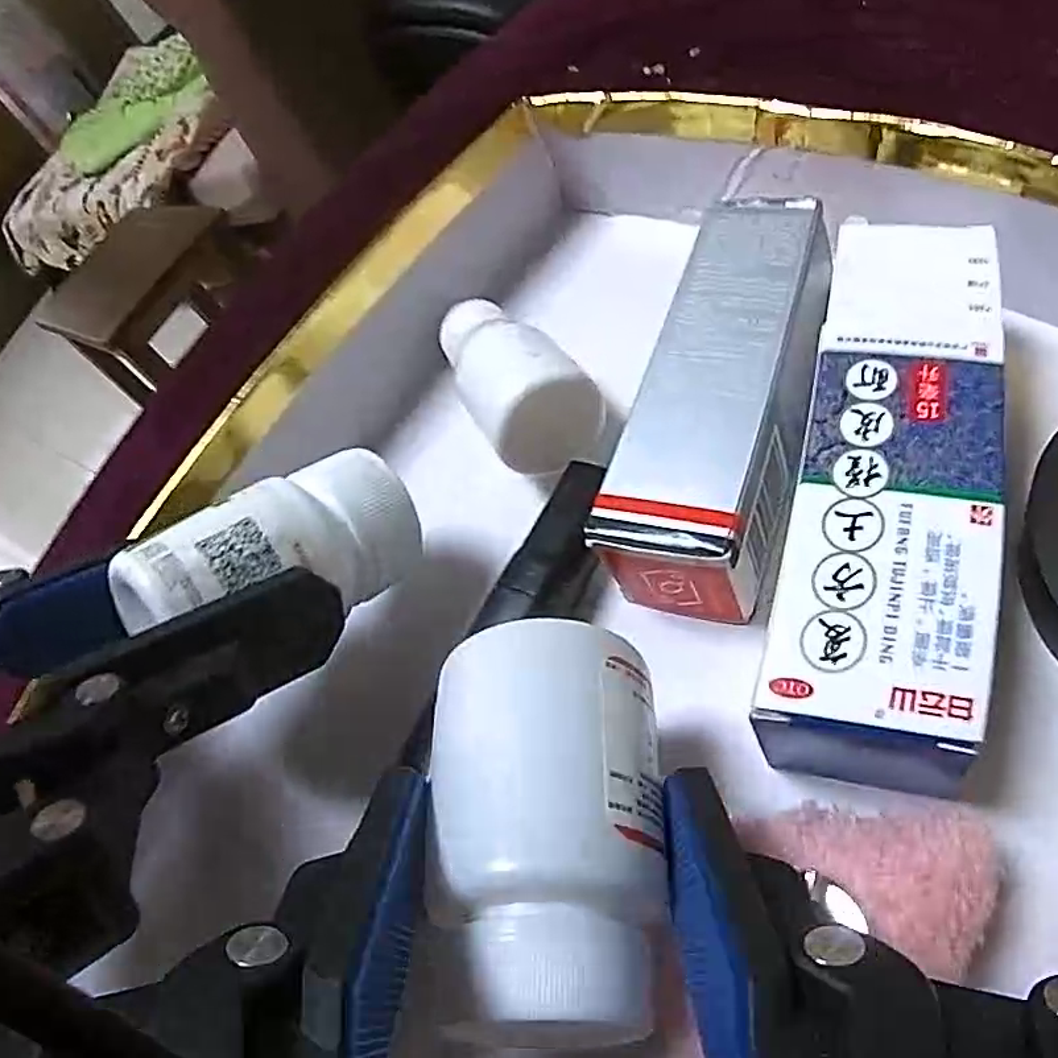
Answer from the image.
Q: If the arm adds an item to the left end of the row formed by the pink puff @ [895, 870] and the black pen @ [546, 553], which one does it go next to, the black pen @ [546, 553] or the pink puff @ [895, 870]?
A: the black pen
Q: With x increasing rightward in the image, would sorting the list [the pink puff @ [895, 870], the black pen @ [546, 553]] by descending x leave it unchanged?
A: yes
Q: In a depth map coloured red for near and blue for far, would the pink puff @ [895, 870] be redder than the small dropper bottle @ [519, 379]?
A: yes
